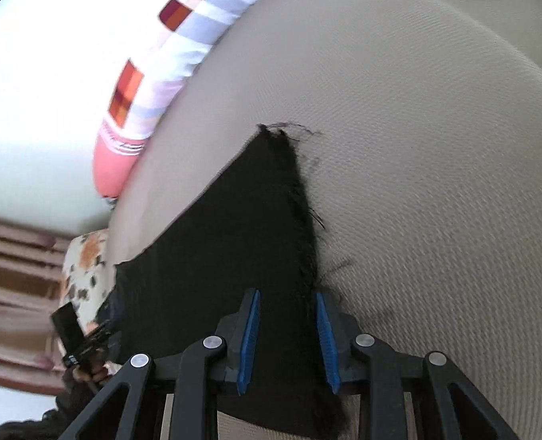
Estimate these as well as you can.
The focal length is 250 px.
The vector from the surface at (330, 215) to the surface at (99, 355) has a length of 510 millimetres.
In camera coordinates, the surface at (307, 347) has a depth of 117 millimetres.
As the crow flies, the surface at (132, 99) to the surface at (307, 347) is 559 millimetres.
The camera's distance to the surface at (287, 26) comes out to 211 millimetres.
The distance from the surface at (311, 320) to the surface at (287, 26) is 284 millimetres.
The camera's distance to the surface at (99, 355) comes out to 343 millimetres.
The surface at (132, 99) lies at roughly 428 millimetres from the camera.
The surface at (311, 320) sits 121 millimetres from the camera.
